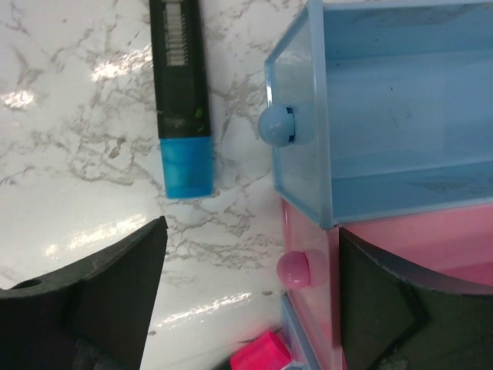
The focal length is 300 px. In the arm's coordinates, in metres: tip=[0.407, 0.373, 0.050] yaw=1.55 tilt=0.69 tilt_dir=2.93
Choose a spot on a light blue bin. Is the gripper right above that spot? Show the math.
Light blue bin: pixel (385, 116)
Where the gripper would land: (233, 209)
Offset right in the picture ≈ 0.091 m
Offset up in the picture ≈ 0.056 m
Picture right, in the arm's axes = (cos(yaw), sin(yaw)) = (cos(1.55), sin(1.55)) = (0.021, 1.000)
Picture up, in the arm's axes = (-sin(yaw), cos(yaw)) = (-1.000, 0.021)
Move = offset right · picture right + offset up · picture up = 0.091 · (0.021, 1.000) + 0.056 · (-1.000, 0.021) = (-0.054, 0.092) m
Goal = tip + move = (0.407, 0.373) + (-0.054, 0.092) = (0.353, 0.465) m
Length of the move = √((-0.054)² + 0.092²) = 0.107 m
Lined up (within 0.02 m)? 0.107 ≥ 0.02, so no
